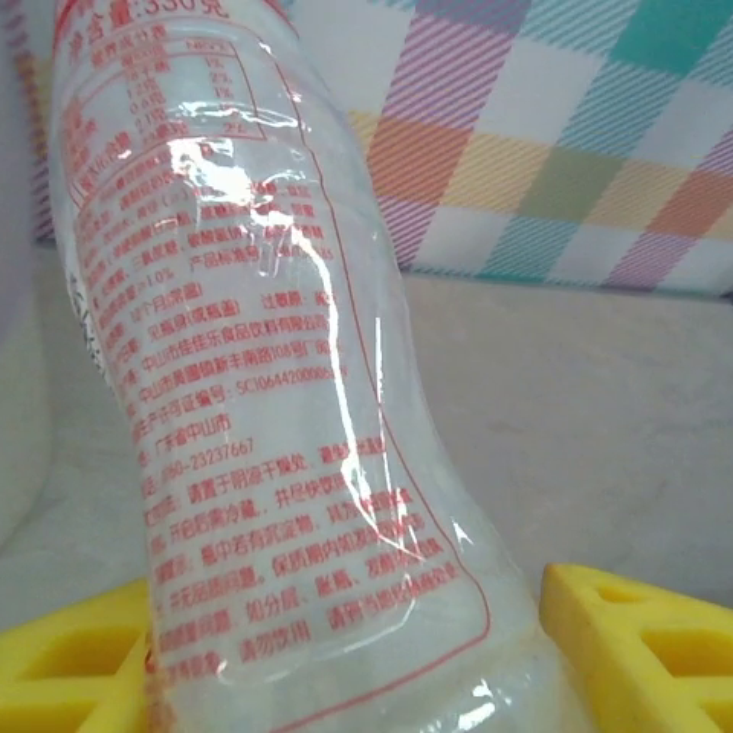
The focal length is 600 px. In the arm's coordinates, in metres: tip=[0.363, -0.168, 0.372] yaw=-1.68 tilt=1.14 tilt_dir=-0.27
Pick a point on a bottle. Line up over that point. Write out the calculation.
Bottle: pixel (260, 382)
Going straight down, the gripper lands: below the image
Offset right in the image: about -0.026 m
Offset up in the image: about 0.012 m
Image right, in the arm's axes = (cos(yaw), sin(yaw)) = (cos(-1.68), sin(-1.68)) = (-0.109, -0.994)
Image up, in the arm's axes = (-sin(yaw), cos(yaw)) = (0.994, -0.109)
Move = offset right * image right + offset up * image up = -0.026 * (-0.109, -0.994) + 0.012 * (0.994, -0.109) = (0.015, 0.025) m
New position = tip + move = (0.363, -0.168) + (0.015, 0.025) = (0.378, -0.143) m
Length of the move = sqrt(0.015^2 + 0.025^2) = 0.029 m
Lined up before the move (within 0.02 m)? 0.029 >= 0.02, so no
